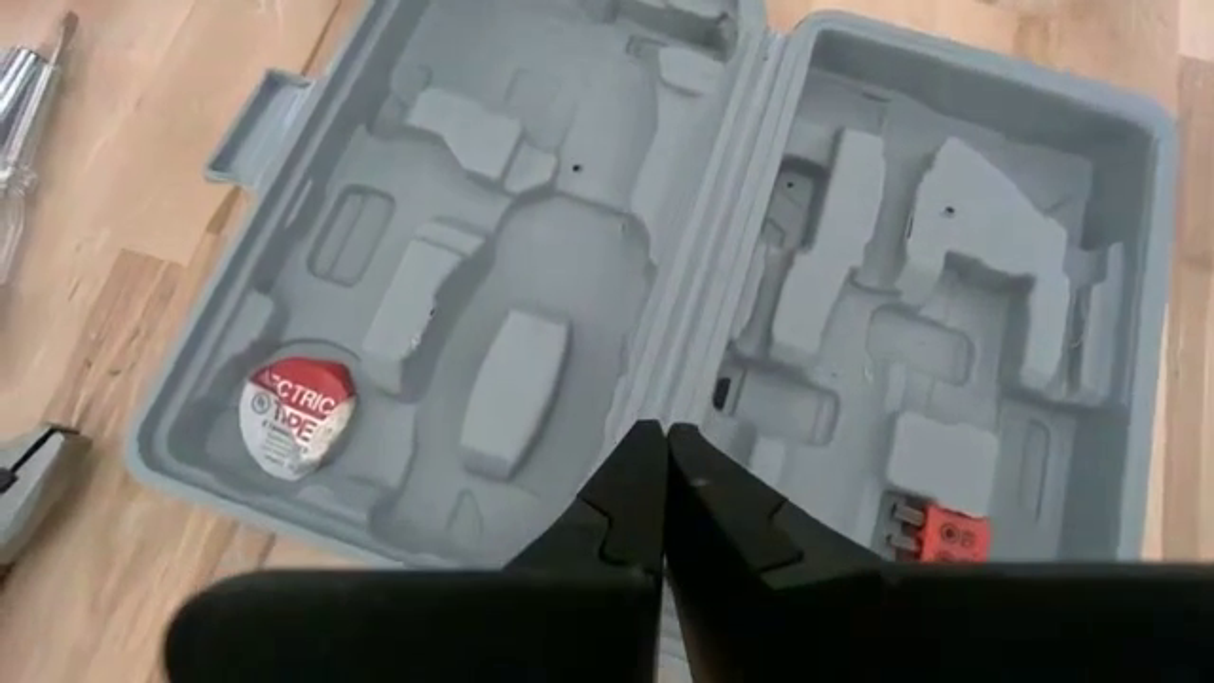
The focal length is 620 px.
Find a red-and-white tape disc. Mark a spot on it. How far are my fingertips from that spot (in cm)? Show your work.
Where the fingertips would meet: pixel (669, 454), depth ≈ 11.0 cm
Red-and-white tape disc: pixel (306, 406), depth ≈ 17.5 cm
Forward = object depth - fingertip depth = 17.5 - 11.0 = 6.5 cm
Right of the fingertips ≈ -9.8 cm
Down from the fingertips ≈ -0.2 cm
Straight-line distance = √(forward² + right² + down²) = √(6.5² + (-9.8)² + (-0.2)²) = 11.8 cm
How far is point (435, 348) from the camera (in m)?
0.183
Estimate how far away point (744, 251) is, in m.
0.172
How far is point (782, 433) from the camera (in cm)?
17.1
